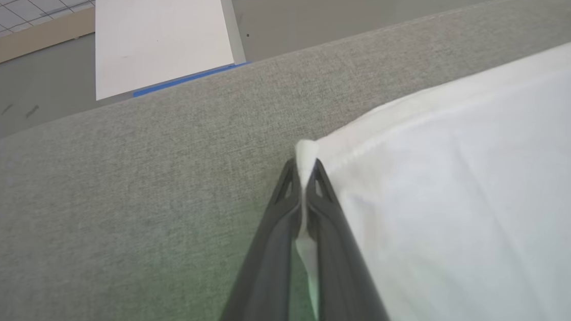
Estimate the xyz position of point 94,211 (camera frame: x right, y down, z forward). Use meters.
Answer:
(-0.090, 0.024, 0.118)

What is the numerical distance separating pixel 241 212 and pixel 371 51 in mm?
110

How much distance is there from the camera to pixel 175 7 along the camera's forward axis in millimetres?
411

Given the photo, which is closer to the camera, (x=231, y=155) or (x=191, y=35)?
(x=231, y=155)

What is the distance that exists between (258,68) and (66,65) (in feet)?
2.313

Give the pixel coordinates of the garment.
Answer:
[478, 177]

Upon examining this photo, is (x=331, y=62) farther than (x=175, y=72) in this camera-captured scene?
No

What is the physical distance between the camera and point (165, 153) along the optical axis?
4.80 inches

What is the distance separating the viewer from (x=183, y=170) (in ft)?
0.386

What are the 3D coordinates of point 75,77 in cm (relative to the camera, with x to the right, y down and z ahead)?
(-49.7, -19.7, 58.0)

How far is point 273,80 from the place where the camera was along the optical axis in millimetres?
134

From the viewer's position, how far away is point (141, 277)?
107 mm

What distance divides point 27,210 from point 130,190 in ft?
0.192

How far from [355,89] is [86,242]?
14.6cm

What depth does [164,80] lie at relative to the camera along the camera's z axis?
0.385m

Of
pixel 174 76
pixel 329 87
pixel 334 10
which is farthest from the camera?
pixel 334 10

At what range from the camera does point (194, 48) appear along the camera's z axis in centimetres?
39.0

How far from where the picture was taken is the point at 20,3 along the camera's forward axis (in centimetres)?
49.8
